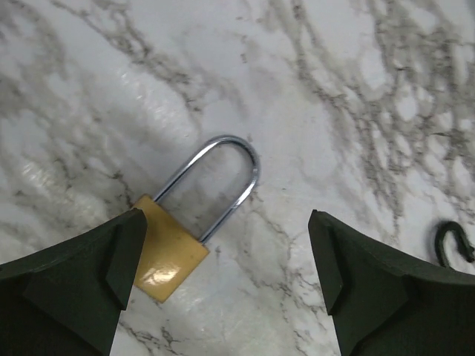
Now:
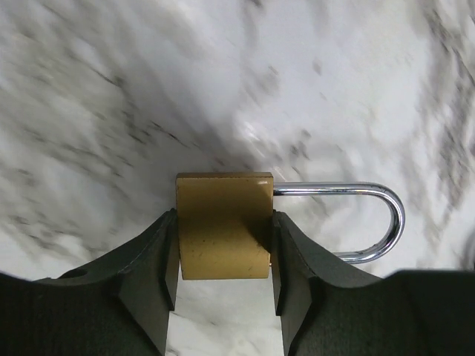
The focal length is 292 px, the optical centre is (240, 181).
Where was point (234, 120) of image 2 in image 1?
[202, 186]
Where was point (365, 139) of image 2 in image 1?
[302, 178]
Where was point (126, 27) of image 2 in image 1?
[122, 144]
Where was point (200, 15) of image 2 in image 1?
[166, 126]
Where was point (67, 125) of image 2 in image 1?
[91, 212]
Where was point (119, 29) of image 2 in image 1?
[118, 146]
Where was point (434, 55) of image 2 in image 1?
[330, 114]
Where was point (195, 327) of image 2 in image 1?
out of view
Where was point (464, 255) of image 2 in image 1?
[429, 256]
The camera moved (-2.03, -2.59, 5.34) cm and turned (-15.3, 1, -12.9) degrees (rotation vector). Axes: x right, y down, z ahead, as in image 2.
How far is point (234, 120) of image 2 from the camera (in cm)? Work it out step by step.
Same point in image 1: (202, 186)
Lens distortion: small
Without the rotation = (202, 186) rotated by (15.3, -1, 12.9) degrees = (204, 97)
Parallax in x = 204 − 234 = -30 px
Pixels from centre = 204 − 240 = -36 px
Depth = (focal length × move right − pixels from centre × move ahead) ÷ parallax = (292 × (-2.03) − (-36) × 5.34) ÷ (-30) = (-592.76 − (-192.24)) ÷ (-30) = -400.52 ÷ (-30) = 13.4 cm
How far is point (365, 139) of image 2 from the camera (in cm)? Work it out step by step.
Same point in image 1: (302, 178)
Lens distortion: small
Without the rotation = (302, 178) rotated by (15.3, -1, 12.9) degrees = (307, 113)
Parallax in x = 307 − 365 = -58 px
Pixels from centre = 307 − 240 = 67 px
Depth = (focal length × move right − pixels from centre × move ahead) ÷ parallax = (292 × (-2.03) − 67 × 5.34) ÷ (-58) = (-592.76 − 357.78) ÷ (-58) = -950.54 ÷ (-58) = 16.4 cm
